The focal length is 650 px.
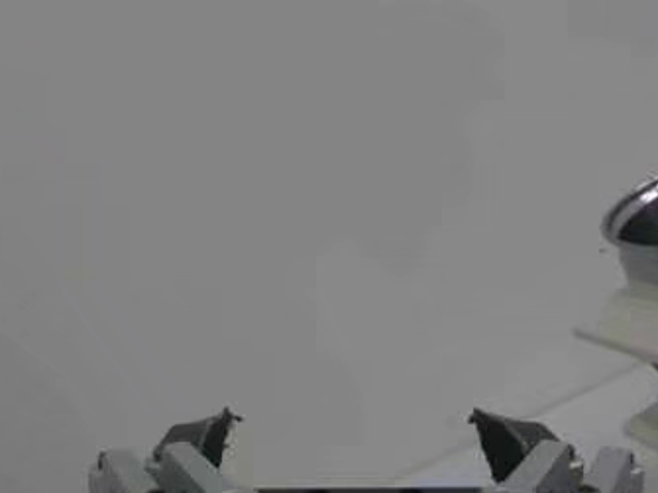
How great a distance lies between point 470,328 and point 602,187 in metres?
0.191

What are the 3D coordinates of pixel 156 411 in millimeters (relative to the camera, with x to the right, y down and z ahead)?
(-170, 162, 625)

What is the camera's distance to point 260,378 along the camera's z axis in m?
0.634

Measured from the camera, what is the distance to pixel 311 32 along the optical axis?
59.6 cm

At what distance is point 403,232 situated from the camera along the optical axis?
632 millimetres

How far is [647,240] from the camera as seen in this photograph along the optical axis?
0.387 meters

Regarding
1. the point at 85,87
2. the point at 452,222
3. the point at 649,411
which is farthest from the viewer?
the point at 452,222

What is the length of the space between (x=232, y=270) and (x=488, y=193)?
0.848 ft

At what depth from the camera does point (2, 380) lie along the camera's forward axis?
1.980 ft

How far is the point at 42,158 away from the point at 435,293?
0.390 m

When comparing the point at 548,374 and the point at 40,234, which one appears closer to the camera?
the point at 40,234

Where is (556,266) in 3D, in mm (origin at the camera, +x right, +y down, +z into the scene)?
(229, 20, 654)

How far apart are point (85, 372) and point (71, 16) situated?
12.76 inches

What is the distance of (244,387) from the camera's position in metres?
0.634

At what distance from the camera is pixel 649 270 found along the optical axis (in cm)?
29.7

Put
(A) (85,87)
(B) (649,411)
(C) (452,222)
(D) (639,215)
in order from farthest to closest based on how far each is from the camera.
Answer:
(C) (452,222) → (A) (85,87) → (D) (639,215) → (B) (649,411)

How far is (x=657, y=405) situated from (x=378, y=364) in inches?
13.99

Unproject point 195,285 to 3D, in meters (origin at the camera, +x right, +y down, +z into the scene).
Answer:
(-0.128, 0.038, 0.613)

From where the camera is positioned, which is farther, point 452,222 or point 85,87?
point 452,222

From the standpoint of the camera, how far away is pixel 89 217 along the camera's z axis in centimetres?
59.3

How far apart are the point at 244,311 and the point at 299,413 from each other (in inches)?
4.71

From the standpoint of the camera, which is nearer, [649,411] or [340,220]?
[649,411]

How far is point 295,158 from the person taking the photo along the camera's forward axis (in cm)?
60.9
